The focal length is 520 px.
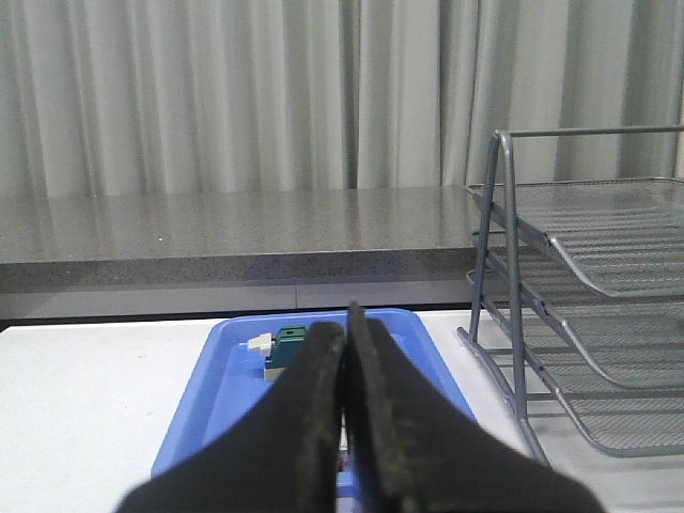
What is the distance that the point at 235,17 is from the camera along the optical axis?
3.985 ft

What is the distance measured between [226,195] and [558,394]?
1006mm

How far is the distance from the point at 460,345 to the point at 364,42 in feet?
2.671

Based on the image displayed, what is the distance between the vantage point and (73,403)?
55.2 cm

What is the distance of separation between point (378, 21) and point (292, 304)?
0.767 meters

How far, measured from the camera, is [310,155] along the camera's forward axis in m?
1.316

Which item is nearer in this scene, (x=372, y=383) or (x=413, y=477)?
(x=413, y=477)

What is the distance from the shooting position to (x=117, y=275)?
0.744 metres

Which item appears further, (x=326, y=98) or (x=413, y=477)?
(x=326, y=98)

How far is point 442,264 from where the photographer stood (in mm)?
747

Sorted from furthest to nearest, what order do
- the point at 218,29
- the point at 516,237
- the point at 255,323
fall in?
the point at 218,29 > the point at 255,323 > the point at 516,237

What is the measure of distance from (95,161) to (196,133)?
273 millimetres

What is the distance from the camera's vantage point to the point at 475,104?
1.267m

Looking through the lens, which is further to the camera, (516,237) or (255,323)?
(255,323)

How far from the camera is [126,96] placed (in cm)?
129.3

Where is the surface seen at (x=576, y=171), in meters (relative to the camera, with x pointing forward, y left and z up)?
(1.368, -0.606, 0.159)

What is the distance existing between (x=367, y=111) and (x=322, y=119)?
11.0cm

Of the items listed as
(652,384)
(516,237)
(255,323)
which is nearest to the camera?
(652,384)

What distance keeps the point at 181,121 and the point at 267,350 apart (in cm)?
87.6

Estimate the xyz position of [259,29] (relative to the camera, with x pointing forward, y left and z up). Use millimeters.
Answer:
(1234, 196, 476)

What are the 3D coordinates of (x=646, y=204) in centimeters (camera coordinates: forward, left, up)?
(64.1, -36.8, 3.4)

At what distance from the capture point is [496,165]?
1.730ft

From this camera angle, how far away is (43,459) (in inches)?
18.22
